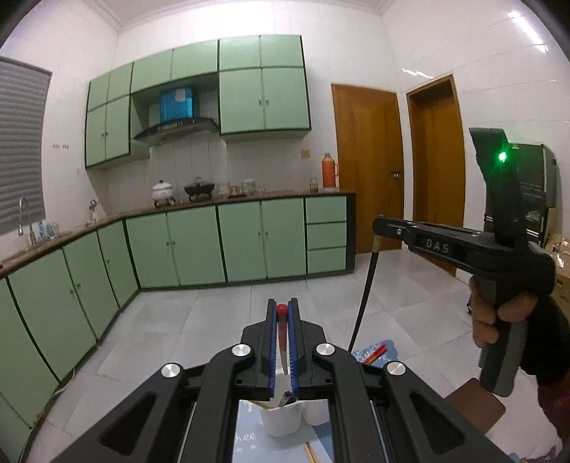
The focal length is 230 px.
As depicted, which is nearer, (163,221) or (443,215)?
(163,221)

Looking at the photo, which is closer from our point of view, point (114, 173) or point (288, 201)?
point (288, 201)

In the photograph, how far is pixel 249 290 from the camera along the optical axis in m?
1.944

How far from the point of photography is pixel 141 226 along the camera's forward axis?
5.852 ft

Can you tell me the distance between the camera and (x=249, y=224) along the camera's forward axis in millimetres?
1895

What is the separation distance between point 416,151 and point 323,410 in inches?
110.43

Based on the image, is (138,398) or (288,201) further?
(288,201)

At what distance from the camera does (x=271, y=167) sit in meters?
2.332

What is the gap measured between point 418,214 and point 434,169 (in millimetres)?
606

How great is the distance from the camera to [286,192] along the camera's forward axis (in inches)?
82.97

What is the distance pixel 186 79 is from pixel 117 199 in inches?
62.32

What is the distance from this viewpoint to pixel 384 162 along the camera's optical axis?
2450 mm

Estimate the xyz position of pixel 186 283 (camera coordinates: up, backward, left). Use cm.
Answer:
(-47.9, -196.0, 92.1)

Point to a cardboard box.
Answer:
(565, 280)

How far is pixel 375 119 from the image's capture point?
7.600 ft

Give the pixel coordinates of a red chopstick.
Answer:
(283, 336)

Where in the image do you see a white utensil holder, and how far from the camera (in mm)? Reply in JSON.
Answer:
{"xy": [282, 421], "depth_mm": 272}

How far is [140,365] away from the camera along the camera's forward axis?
98.1 cm

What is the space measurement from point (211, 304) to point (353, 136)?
7.330ft

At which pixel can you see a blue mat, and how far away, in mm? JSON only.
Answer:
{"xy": [244, 436], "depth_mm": 287}

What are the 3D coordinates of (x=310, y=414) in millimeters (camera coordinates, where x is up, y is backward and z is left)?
(-315, -301, -46)
